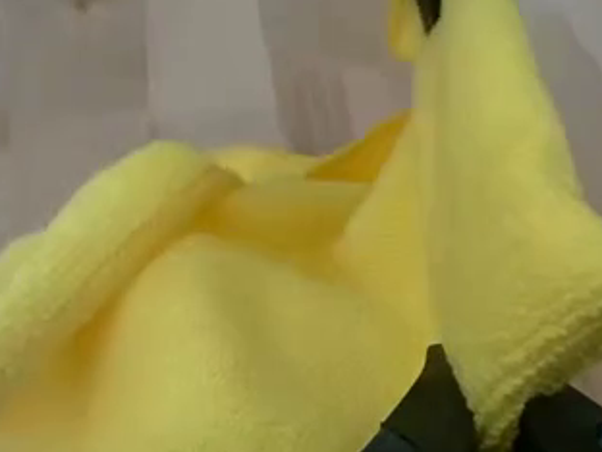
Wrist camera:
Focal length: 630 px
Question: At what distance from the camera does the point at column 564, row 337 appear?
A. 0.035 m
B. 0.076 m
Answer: B. 0.076 m

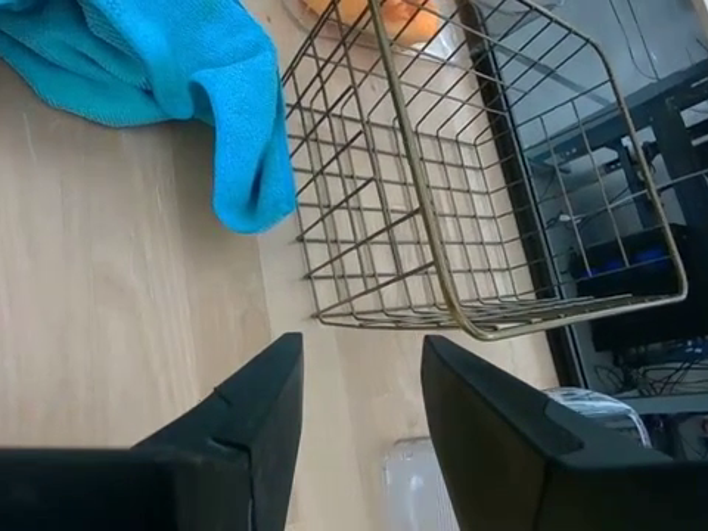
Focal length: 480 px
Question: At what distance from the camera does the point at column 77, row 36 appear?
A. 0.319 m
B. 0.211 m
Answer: B. 0.211 m

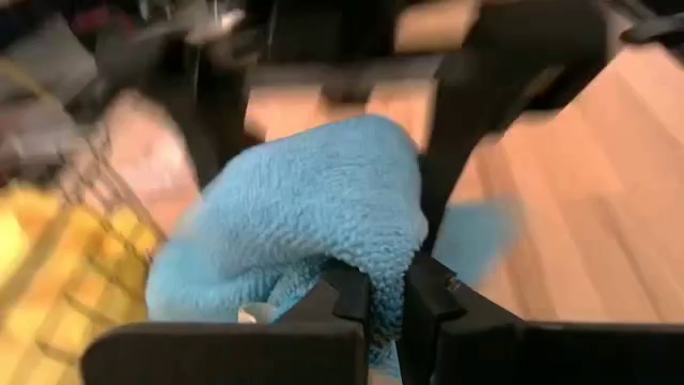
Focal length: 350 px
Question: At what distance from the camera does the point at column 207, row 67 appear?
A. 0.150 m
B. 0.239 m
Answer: A. 0.150 m

